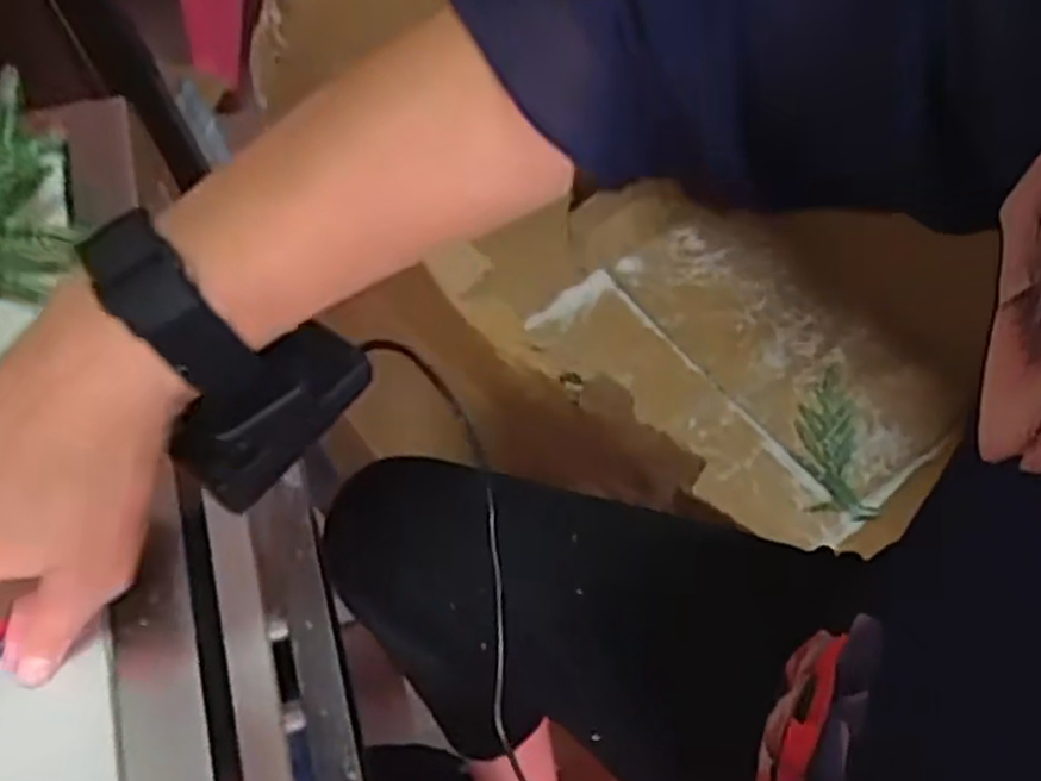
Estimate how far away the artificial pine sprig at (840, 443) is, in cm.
126.6
